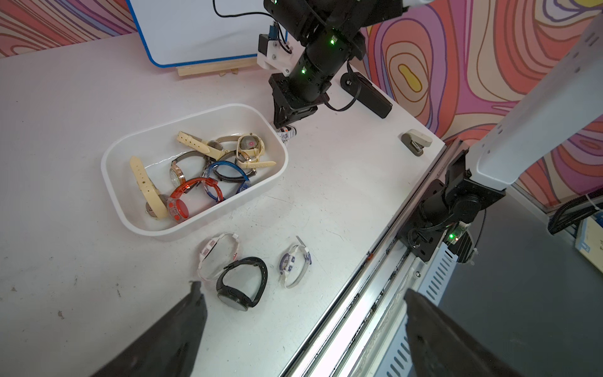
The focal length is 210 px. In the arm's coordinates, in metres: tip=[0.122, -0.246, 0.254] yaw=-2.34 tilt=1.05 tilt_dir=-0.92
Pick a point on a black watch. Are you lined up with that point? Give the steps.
Black watch: pixel (231, 296)
Spot straight below the gripper: (260, 320)
Offset right in the picture ≈ -0.041 m
Offset up in the picture ≈ 0.024 m
Picture right, in the arm's axes = (cos(yaw), sin(yaw)) = (cos(-2.34), sin(-2.34)) = (-0.696, -0.718)
Picture up, in the arm's axes = (-sin(yaw), cos(yaw)) = (0.718, -0.696)
Move = offset right × picture right + offset up × picture up = -0.041 × (-0.696, -0.718) + 0.024 × (0.718, -0.696) = (0.046, 0.013) m
Target = tip + move = (0.122, -0.246) + (0.046, 0.013) = (0.168, -0.233) m
Distance to move = √(0.046² + 0.013²) = 0.048 m
Lined up (within 0.02 m)? 0.048 ≥ 0.02, so no
